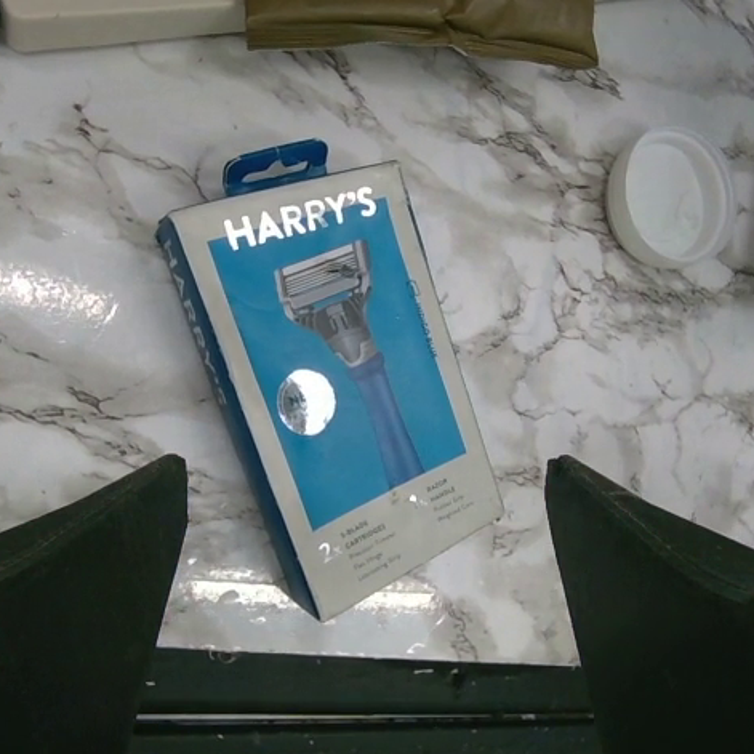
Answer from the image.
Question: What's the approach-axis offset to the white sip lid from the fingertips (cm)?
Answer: Approx. 28.1 centimetres.

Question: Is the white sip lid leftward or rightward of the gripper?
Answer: My answer: right.

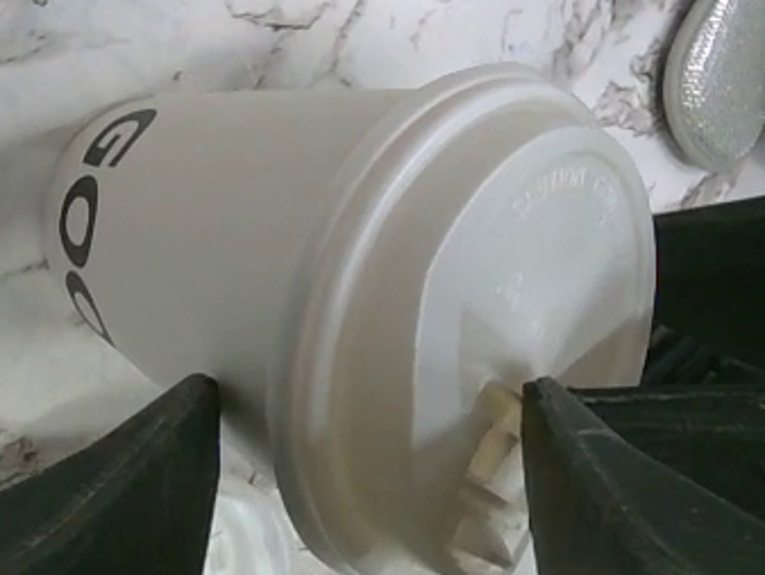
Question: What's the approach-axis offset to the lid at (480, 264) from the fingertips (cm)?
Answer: Approx. 0.8 centimetres.

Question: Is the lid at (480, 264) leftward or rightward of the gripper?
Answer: My answer: right.

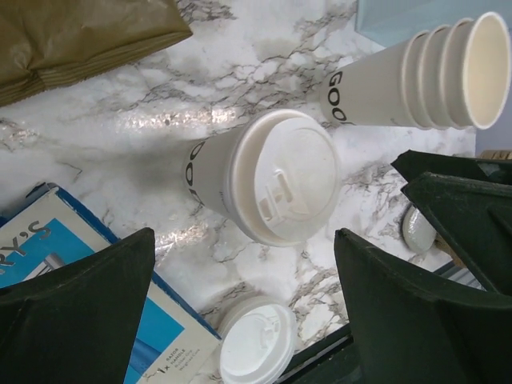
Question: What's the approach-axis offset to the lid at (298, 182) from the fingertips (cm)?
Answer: Approx. 5.3 centimetres.

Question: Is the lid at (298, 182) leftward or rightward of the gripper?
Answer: My answer: right.

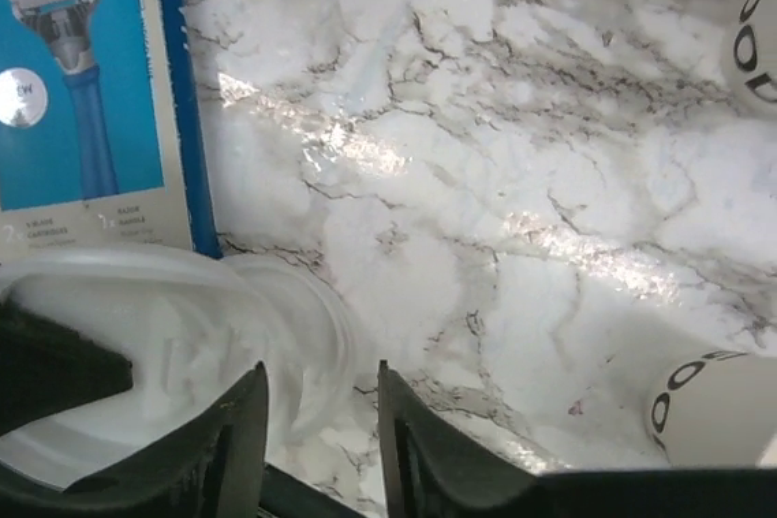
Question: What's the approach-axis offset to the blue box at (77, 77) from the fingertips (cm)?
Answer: Approx. 17.7 centimetres.

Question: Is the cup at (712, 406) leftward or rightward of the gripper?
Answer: My answer: right.

